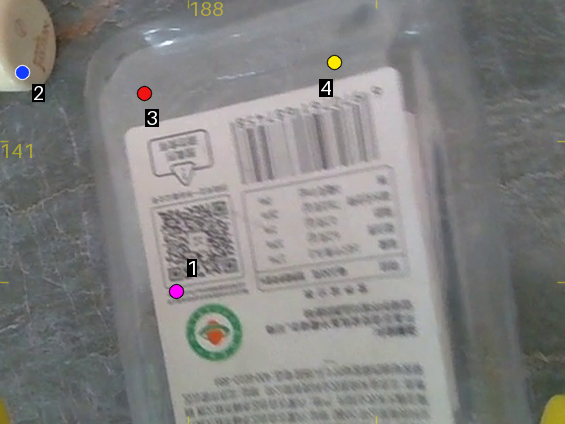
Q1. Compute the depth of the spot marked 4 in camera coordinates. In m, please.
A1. 0.158

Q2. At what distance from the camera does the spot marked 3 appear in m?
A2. 0.176

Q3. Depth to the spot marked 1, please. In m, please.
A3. 0.115

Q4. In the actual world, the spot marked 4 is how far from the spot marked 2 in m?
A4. 0.096

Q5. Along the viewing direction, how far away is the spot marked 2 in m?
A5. 0.164

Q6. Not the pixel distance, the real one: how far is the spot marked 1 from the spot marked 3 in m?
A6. 0.086

